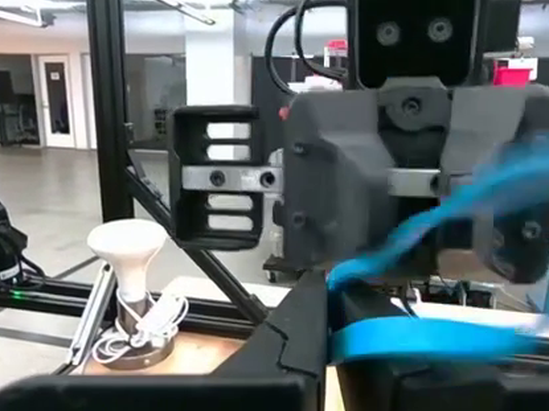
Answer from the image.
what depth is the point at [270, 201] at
Its depth is about 0.178 metres.
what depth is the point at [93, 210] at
Its depth is about 4.064 metres.
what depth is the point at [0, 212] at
Its depth is about 0.658 metres.
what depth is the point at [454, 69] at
Its depth is about 0.162 metres.
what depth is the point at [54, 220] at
Its depth is about 3.784 metres.
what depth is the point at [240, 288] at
Its depth is about 0.591 metres.
